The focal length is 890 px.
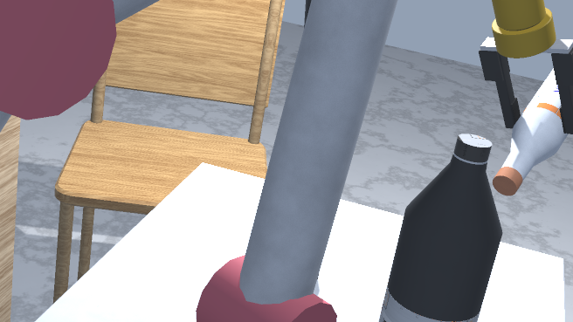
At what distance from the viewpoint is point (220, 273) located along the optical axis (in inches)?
33.33

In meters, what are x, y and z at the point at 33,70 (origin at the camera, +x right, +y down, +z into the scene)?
(-0.139, -0.050, 0.489)

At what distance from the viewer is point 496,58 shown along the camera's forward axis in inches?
41.45

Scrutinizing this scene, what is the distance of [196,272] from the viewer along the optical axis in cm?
109.3

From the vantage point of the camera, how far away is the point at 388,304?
81.5 centimetres

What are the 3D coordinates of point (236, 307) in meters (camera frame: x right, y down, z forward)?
(-0.046, 0.136, 0.821)

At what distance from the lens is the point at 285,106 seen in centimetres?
78.6

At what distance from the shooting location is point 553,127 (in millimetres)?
1057

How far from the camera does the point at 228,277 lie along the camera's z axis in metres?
0.84

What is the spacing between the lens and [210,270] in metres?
1.10

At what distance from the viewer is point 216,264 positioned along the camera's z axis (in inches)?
44.02
